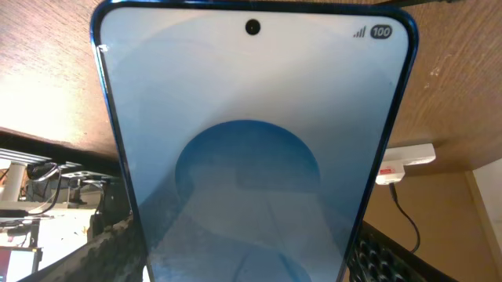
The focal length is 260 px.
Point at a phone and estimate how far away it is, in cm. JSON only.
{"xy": [253, 86], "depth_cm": 6.6}
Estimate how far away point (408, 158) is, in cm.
44.8
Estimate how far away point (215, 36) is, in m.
0.06
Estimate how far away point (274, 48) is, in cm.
6.2
